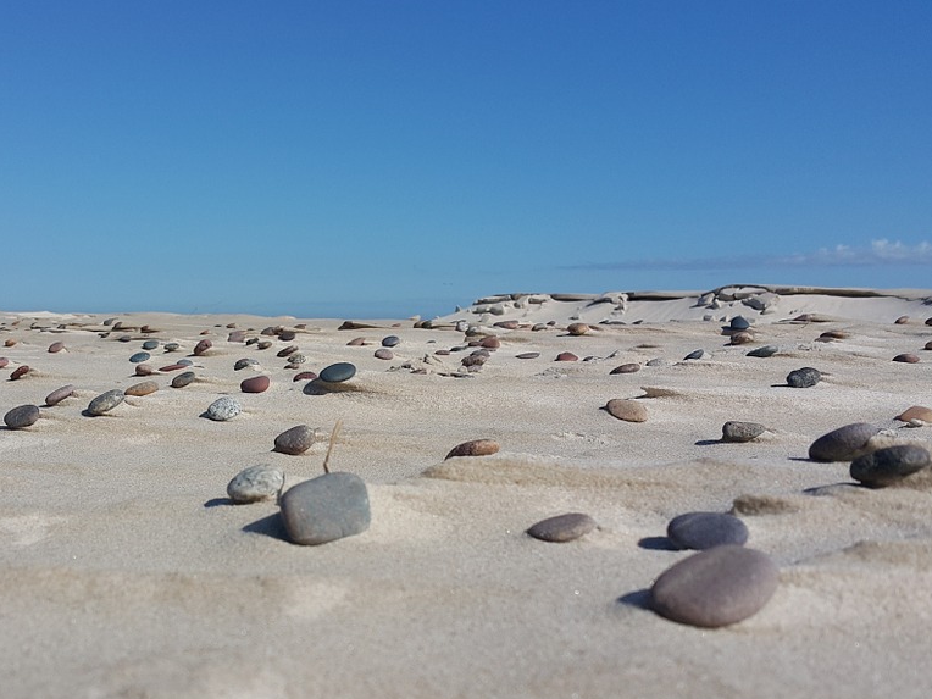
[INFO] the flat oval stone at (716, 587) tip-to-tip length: 0.060 meters
